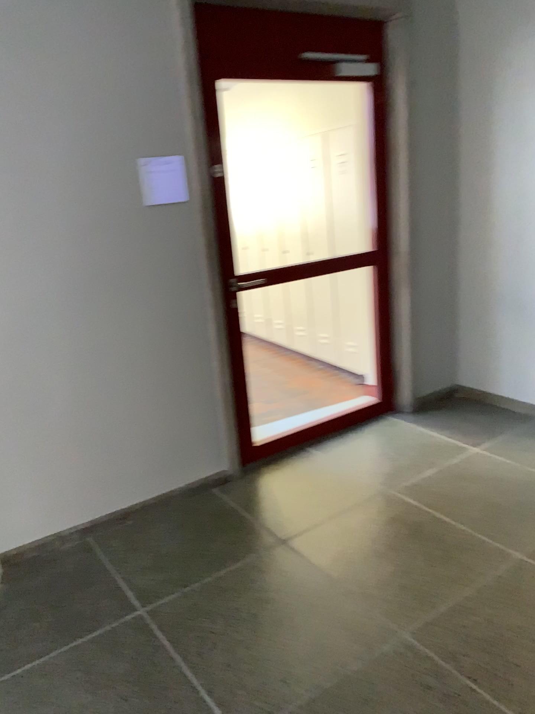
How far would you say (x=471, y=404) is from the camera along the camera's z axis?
3.99 m

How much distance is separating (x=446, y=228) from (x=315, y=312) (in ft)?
4.64

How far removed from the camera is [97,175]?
260 centimetres

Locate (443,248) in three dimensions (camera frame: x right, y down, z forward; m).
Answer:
(1.16, -0.66, 3.88)

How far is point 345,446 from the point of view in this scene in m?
3.54

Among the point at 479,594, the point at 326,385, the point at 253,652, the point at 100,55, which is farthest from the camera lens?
the point at 326,385

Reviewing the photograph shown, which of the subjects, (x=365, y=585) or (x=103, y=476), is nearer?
(x=365, y=585)

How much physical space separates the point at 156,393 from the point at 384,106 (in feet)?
7.11

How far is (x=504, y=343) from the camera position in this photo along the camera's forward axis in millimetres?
3822

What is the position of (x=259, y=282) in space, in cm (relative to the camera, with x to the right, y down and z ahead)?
(-4, -39, 339)

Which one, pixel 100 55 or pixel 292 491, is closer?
pixel 100 55

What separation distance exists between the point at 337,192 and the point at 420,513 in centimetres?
257

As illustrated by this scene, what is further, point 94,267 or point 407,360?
point 407,360

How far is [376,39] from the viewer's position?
348 cm

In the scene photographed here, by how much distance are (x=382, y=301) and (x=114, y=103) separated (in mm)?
2090

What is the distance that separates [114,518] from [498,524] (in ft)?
5.87

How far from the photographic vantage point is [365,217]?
12.4ft

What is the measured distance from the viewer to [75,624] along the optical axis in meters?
2.24

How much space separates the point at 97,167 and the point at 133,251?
0.39 metres

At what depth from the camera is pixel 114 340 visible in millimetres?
2773

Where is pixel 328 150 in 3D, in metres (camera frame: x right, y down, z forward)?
(0.46, -1.47, 4.37)

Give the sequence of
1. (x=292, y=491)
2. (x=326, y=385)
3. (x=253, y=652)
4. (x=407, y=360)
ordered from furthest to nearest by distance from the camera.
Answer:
(x=326, y=385) → (x=407, y=360) → (x=292, y=491) → (x=253, y=652)

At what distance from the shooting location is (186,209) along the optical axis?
2844 mm
